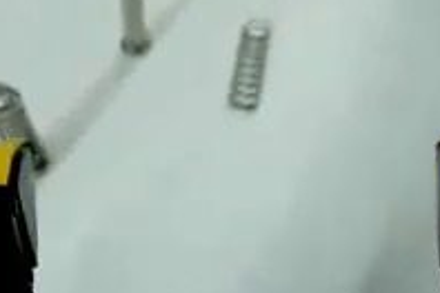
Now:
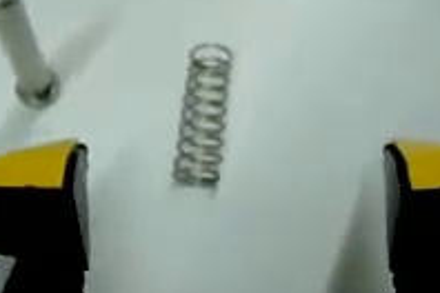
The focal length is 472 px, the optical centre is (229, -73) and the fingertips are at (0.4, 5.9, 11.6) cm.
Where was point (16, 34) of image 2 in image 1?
[133, 1]
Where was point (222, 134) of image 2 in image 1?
[259, 87]
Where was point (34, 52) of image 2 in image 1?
[140, 15]
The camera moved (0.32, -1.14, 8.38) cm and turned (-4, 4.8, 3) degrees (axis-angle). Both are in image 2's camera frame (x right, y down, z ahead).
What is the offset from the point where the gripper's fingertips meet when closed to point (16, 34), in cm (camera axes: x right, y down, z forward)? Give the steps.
In image 1: (133, 1)
Lens distortion: too large to triangulate
Depth by eye ~ 12.8 cm
Right of the camera ~ -6.3 cm
Down from the camera ~ 3.2 cm
Offset = (right, down, depth) - fingertips = (-6.3, 3.2, 12.8) - (0.4, 5.9, 11.6) = (-6.7, -2.7, 1.2) cm
Between the fingers? no
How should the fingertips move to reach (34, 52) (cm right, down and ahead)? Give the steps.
In image 1: (140, 15)
Lens distortion: too large to triangulate
Depth by eye ~ 13.9 cm
Right of the camera ~ -6.3 cm
Down from the camera ~ 4.0 cm
Offset = (right, down, depth) - fingertips = (-6.3, 4.0, 13.9) - (0.4, 5.9, 11.6) = (-6.7, -1.9, 2.3) cm
Between the fingers? no
